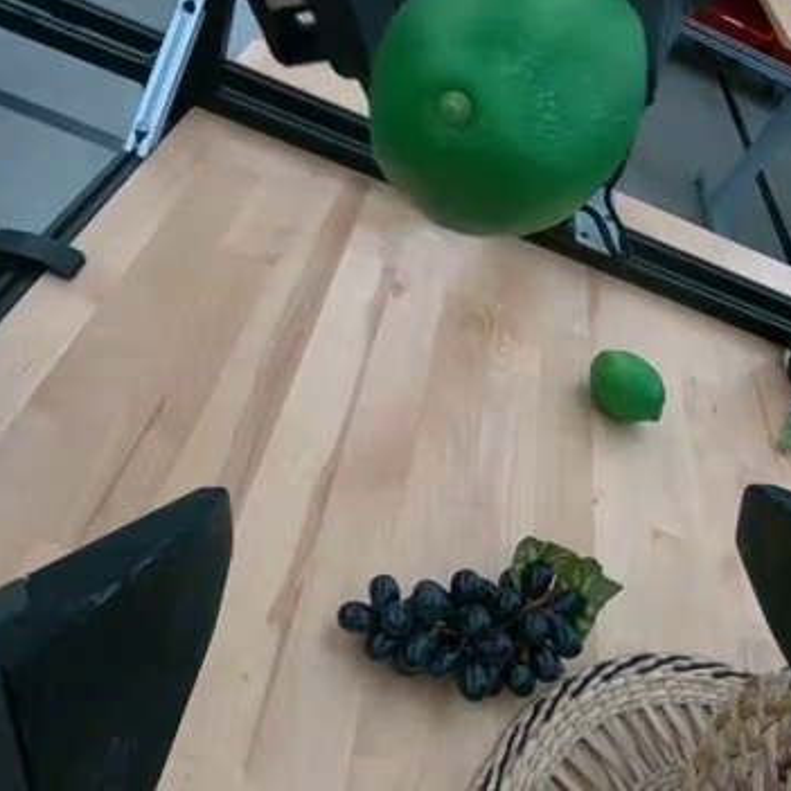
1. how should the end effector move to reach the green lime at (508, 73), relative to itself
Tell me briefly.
0.3 inches right, 2.5 inches up and 2.5 inches forward, gripper frame.
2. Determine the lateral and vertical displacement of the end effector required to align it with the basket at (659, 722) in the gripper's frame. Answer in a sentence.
The alignment correction needed for the basket at (659, 722) in the tool frame is 5.2 inches right and 10.8 inches down.
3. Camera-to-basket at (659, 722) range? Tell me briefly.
About 16.7 inches.
